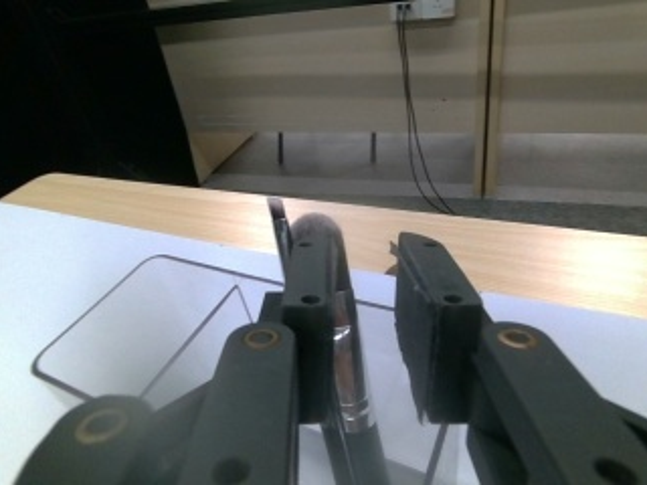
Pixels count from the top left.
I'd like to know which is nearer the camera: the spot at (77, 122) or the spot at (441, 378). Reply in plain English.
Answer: The spot at (441, 378) is nearer.
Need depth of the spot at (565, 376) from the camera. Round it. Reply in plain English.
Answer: It's 6 cm away.
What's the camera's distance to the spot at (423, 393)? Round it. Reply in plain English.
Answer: I'd estimate 8 cm.
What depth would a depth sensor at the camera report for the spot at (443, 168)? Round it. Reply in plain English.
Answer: About 160 cm.
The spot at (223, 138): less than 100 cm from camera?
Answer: No
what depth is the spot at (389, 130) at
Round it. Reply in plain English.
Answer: It's 141 cm away.
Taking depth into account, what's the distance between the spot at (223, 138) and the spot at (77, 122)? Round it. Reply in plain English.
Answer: Looks like 83 cm.
